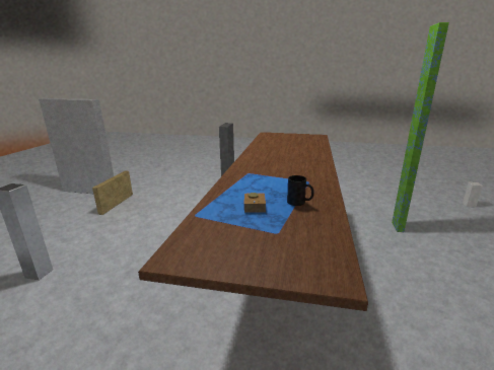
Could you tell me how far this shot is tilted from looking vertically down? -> 68 deg
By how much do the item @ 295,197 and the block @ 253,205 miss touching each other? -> 8.8 centimeters
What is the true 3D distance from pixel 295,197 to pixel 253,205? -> 16.6 centimeters
